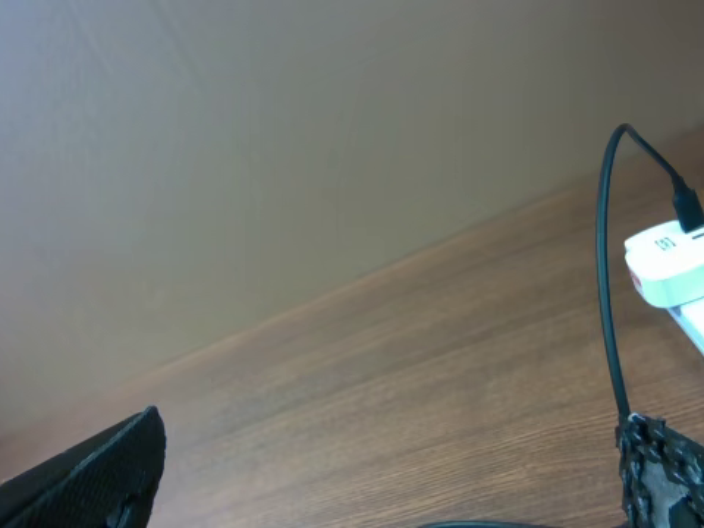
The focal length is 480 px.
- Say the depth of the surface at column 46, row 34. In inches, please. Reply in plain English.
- Measured from the camera, the surface at column 46, row 34 is 22 in away.
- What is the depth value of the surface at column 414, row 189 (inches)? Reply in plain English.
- The estimated depth of the surface at column 414, row 189 from the camera is 24 in.
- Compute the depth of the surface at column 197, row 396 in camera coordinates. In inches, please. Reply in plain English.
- By my estimate, the surface at column 197, row 396 is 24 in from the camera.
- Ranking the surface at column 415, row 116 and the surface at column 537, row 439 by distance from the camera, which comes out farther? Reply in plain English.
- Between the surface at column 415, row 116 and the surface at column 537, row 439, the one lying at greater depth is the surface at column 415, row 116.
